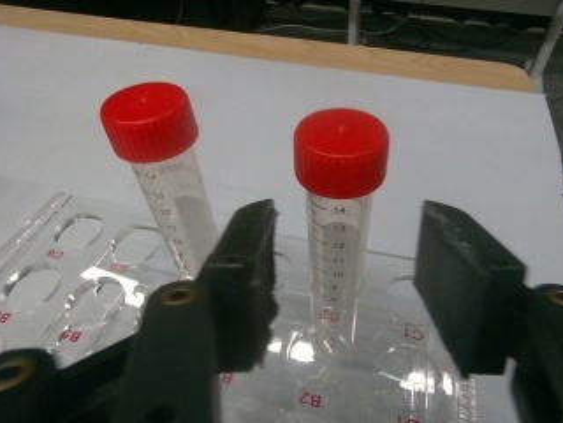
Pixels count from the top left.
Query: Would you say the surface at (87, 171) is behind the surface at (171, 168), depth-wise, from the camera's view? True or false?
Result: true
Query: Would you say the surface at (141, 238) is behind the surface at (417, 333), depth-wise, from the camera's view? True or false?
Result: true
Query: Would you say the surface at (412, 178) is behind the surface at (347, 118), depth-wise, from the camera's view? True or false?
Result: true
